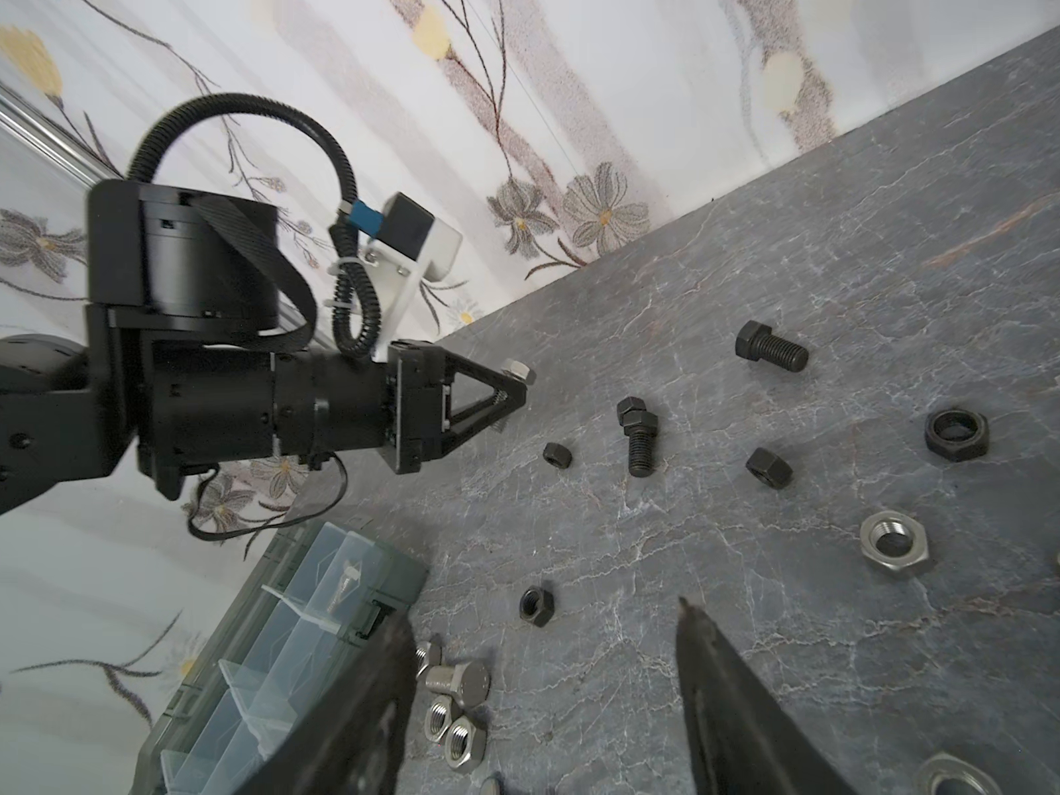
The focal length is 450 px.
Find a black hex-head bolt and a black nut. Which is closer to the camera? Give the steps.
Black hex-head bolt: at (758, 346), depth ≈ 29.1 cm
Black nut: at (957, 432), depth ≈ 20.9 cm
Compare the depths: 20.9 < 29.1
Closer: black nut
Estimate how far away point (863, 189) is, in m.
0.332
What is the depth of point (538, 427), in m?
0.423
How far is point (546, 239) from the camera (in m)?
0.583
